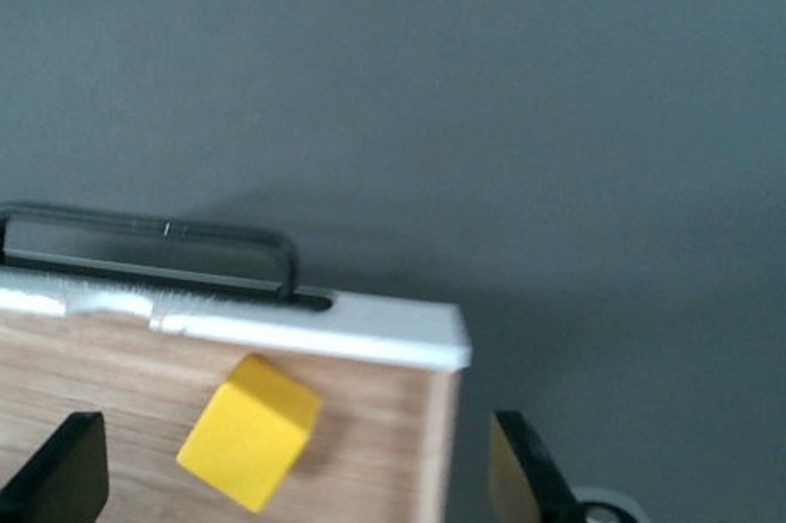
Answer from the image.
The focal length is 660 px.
<question>Which vertical edge of the frame is the closest one to the black handle seen at (x=43, y=213), right or left?
1: left
2: right</question>
<answer>1</answer>
<question>If columns are counted from the image's left edge, is the small yellow block seen at (x=250, y=433)'s column number minus the black handle seen at (x=43, y=213)'s negative or positive?
1: positive
2: negative</question>
<answer>1</answer>
<question>If detections are sorted by top-left-origin y in ascending order, which comes first, the black handle seen at (x=43, y=213) or the small yellow block seen at (x=250, y=433)?
1: the black handle
2: the small yellow block</question>
<answer>1</answer>
